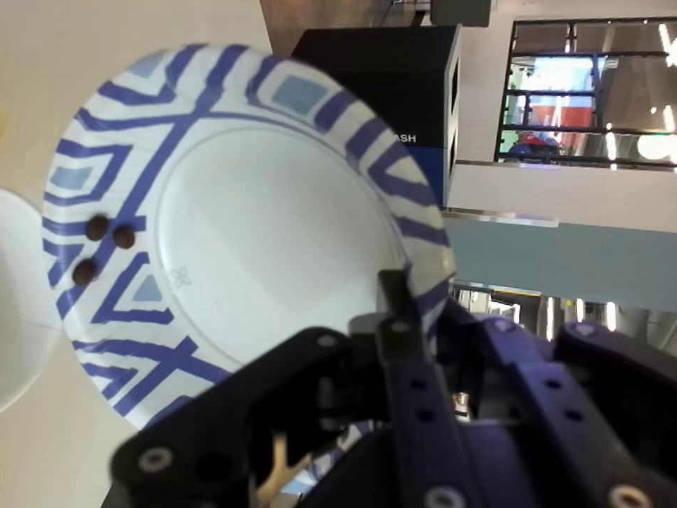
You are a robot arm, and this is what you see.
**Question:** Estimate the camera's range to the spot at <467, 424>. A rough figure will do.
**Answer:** Approx. 0.10 meters

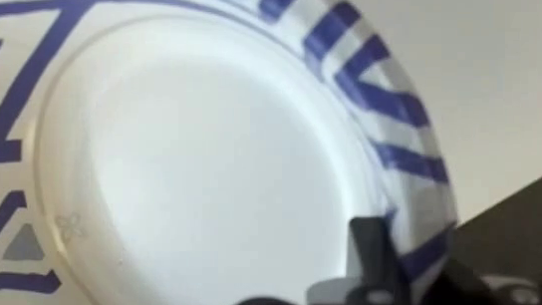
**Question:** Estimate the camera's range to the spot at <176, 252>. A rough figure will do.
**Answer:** Approx. 0.23 meters

